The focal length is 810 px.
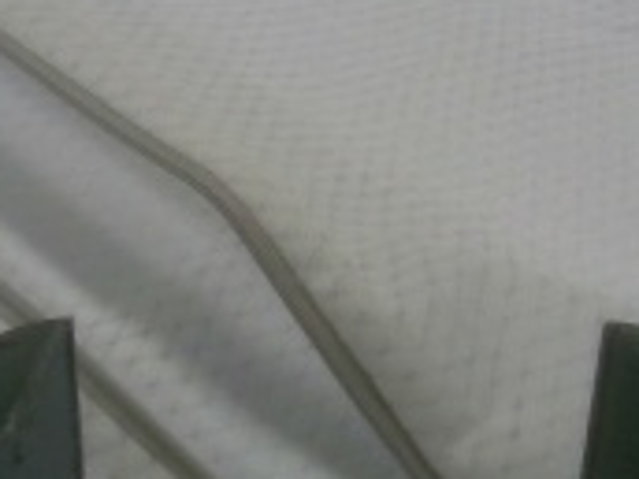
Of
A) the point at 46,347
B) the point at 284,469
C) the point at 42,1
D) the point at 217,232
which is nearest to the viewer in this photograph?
the point at 46,347

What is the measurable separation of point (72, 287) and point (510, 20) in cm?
16.8

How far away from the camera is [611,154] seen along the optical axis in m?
0.24

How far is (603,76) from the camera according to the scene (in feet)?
0.85

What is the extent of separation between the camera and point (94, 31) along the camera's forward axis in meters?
0.23

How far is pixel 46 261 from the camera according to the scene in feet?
0.58

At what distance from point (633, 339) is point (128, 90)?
0.504 ft

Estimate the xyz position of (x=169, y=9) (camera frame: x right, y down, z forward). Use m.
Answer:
(-0.045, -0.067, 0.241)

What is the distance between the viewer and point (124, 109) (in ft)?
0.68

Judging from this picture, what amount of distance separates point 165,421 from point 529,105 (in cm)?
14.6

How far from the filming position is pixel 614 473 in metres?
0.10

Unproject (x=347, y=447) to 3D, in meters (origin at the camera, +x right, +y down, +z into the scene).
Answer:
(0.005, 0.042, 0.160)

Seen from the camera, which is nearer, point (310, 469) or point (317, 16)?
point (310, 469)

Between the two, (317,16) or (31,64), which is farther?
(317,16)

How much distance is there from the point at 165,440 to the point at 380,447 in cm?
4.3

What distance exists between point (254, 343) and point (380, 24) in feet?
0.42

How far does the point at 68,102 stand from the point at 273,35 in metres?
0.07

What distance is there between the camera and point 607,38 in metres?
0.27

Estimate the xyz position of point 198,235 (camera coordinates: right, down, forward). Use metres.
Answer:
(-0.028, -0.001, 0.183)

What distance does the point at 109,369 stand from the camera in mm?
163

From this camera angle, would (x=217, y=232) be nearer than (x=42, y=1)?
Yes

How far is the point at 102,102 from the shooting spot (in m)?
0.21

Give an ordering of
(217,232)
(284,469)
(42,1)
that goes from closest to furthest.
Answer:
1. (284,469)
2. (217,232)
3. (42,1)
